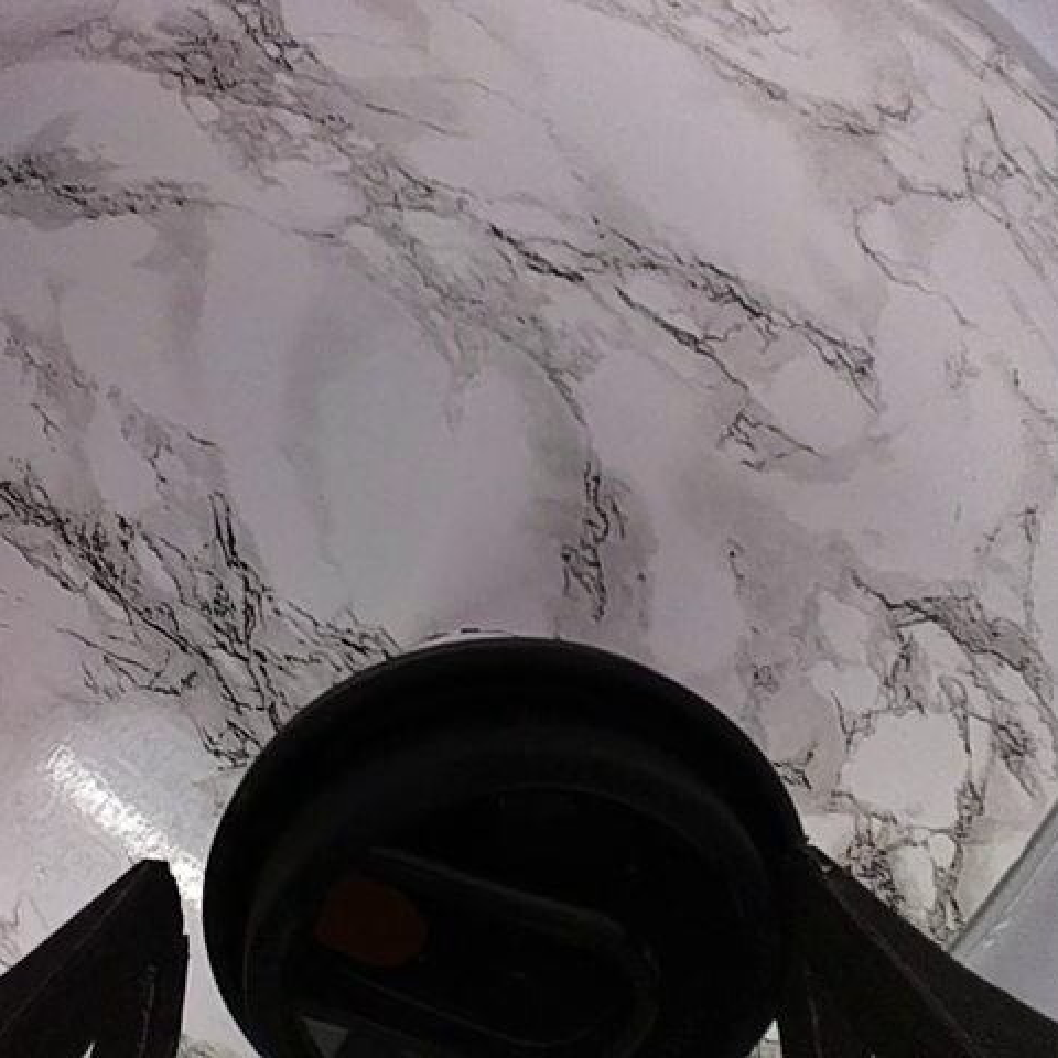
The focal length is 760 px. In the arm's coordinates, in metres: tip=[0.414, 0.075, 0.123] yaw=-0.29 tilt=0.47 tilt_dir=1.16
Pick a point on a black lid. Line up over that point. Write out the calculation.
Black lid: pixel (505, 847)
Where the gripper would land: (479, 909)
Gap right in the image ≈ 0.004 m
Gap up in the image ≈ 0.012 m
Image right, in the arm's axes = (cos(yaw), sin(yaw)) = (cos(-0.29), sin(-0.29)) = (0.958, -0.286)
Image up, in the arm's axes = (-sin(yaw), cos(yaw)) = (0.286, 0.958)
Move = gap right × image right + gap up × image up = 0.004 × (0.958, -0.286) + 0.012 × (0.286, 0.958) = (0.007, 0.010) m
Goal = tip + move = (0.414, 0.075) + (0.007, 0.010) = (0.421, 0.085) m
Length of the move = √(0.007² + 0.010²) = 0.012 m
Lined up already (within 0.02 m)? 0.012 < 0.02, so yes
